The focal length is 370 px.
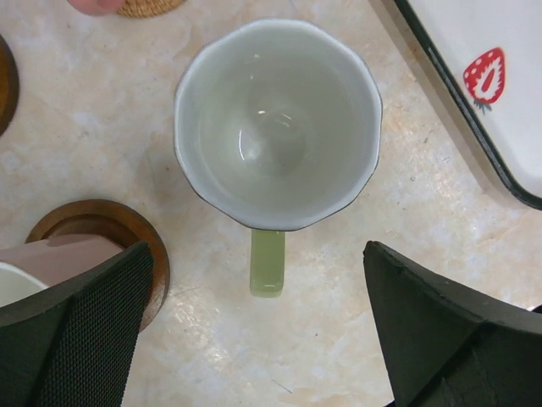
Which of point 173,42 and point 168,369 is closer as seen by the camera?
point 173,42

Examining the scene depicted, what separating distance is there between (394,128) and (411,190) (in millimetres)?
46

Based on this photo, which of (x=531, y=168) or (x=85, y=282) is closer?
(x=85, y=282)

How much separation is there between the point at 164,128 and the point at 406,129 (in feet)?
0.57

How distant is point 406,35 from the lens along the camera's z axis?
258 mm

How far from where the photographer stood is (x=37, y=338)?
70 millimetres

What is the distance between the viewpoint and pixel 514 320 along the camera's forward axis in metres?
0.07

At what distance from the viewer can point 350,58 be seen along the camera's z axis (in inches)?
5.48

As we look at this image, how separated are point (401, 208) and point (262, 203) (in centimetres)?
15.3

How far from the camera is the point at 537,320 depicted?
2.97 inches

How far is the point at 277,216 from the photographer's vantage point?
0.14 m

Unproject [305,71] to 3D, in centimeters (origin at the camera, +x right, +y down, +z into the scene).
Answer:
(1.4, -5.4, 15.0)

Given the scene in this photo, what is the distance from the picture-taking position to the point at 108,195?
26.6cm

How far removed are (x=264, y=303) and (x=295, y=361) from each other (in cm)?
5.1

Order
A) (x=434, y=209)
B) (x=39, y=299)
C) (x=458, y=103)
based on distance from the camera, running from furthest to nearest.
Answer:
1. (x=434, y=209)
2. (x=458, y=103)
3. (x=39, y=299)

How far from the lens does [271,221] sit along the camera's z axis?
144 mm

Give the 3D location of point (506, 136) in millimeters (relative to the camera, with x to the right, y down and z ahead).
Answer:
(166, -48, 262)
